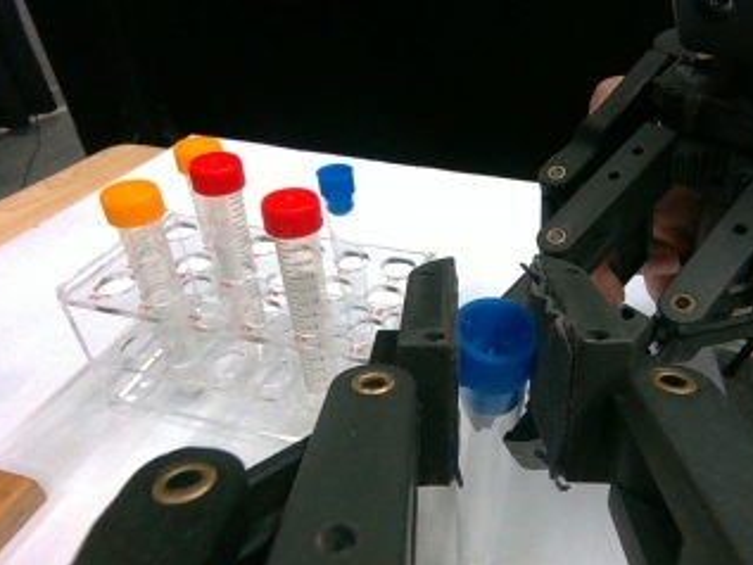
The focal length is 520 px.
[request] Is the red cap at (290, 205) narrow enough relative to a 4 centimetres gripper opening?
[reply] yes
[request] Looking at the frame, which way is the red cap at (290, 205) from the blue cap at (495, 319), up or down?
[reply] up
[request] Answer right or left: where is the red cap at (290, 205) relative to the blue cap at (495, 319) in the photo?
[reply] left
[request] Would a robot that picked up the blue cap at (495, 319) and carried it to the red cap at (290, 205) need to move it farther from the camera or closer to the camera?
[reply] farther
